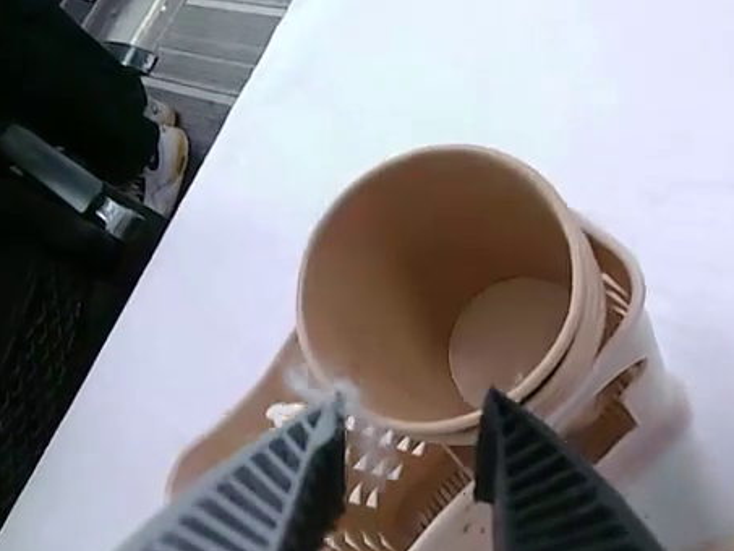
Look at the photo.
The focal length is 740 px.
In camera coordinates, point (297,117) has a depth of 16.6 inches.
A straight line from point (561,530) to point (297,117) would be 13.8 inches long.
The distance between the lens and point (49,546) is 16.7 inches.
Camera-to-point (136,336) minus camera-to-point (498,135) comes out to 2.8 inches.
